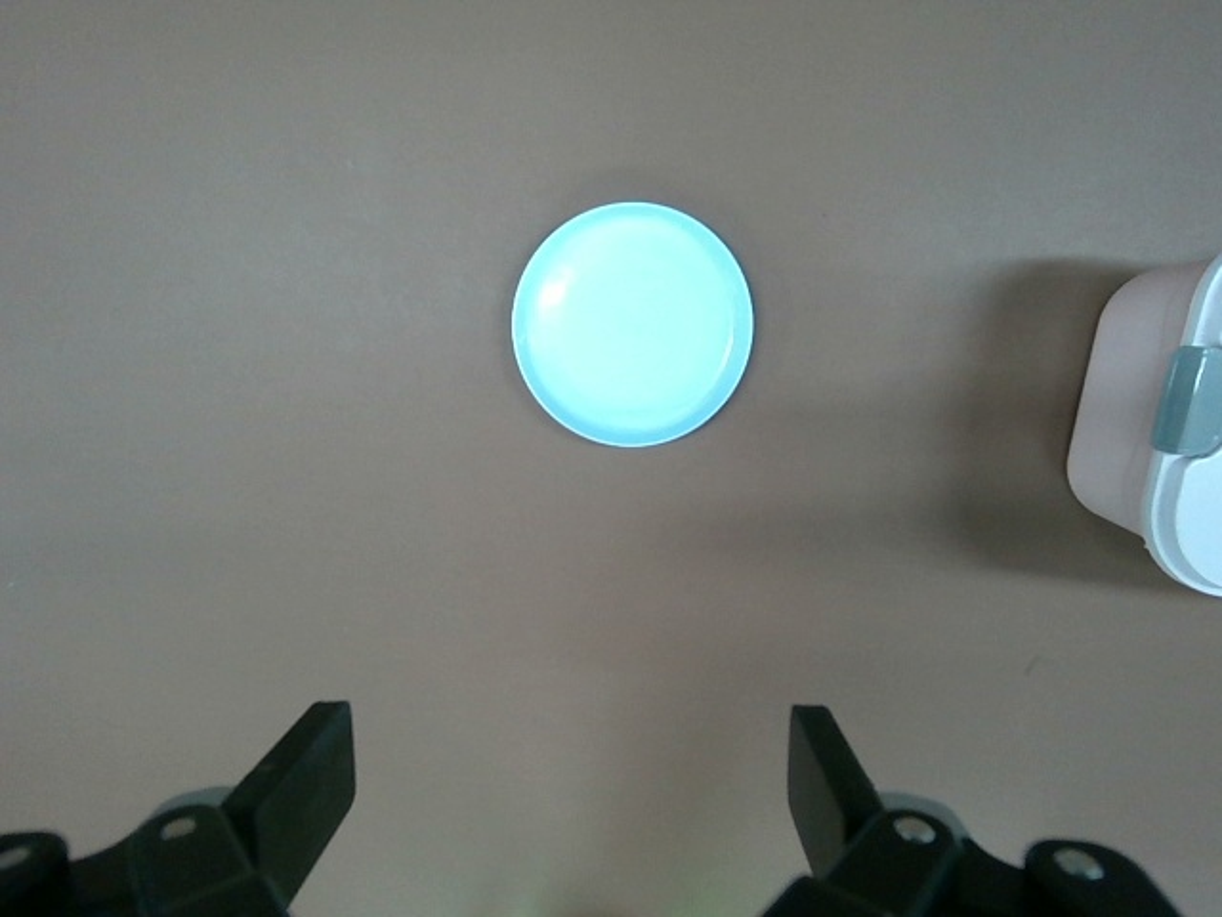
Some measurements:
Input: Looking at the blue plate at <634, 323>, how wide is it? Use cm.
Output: 18.6
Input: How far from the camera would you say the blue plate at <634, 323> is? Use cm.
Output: 58.3
